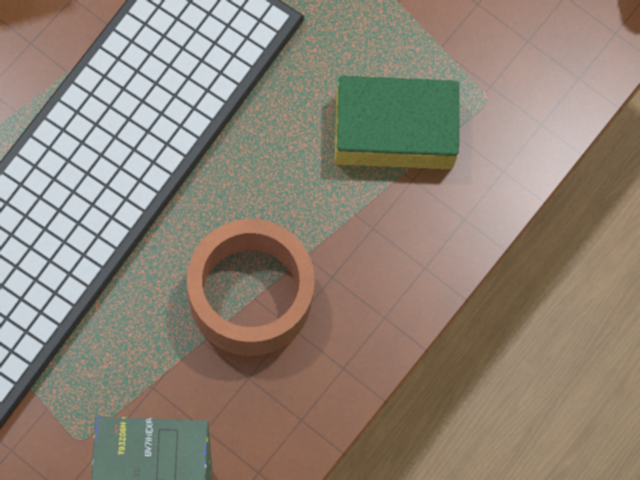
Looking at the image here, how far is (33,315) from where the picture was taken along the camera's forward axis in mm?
1377

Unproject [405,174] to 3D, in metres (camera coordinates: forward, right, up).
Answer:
(1.443, 0.070, 0.054)

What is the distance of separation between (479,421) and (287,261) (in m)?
0.730

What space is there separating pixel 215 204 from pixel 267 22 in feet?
0.526

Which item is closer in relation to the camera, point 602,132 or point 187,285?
point 187,285

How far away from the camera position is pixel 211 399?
1.381 metres

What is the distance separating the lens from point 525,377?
82.16 inches

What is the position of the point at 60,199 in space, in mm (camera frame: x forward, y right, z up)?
(1405, -208, 32)

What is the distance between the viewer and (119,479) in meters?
1.156

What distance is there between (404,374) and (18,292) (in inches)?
12.27

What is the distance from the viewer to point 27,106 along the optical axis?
144.5 cm

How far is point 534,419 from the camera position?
2.072 m

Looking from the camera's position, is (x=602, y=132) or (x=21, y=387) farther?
(x=602, y=132)

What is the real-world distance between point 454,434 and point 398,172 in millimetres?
689

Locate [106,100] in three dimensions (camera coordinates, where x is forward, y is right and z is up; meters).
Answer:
(1.432, -0.174, 0.114)

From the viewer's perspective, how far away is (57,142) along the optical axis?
4.657ft

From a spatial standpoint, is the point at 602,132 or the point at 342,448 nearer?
the point at 342,448

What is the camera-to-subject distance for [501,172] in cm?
144.8

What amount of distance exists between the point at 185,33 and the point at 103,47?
68 mm

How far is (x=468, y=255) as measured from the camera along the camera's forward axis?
4.677 feet
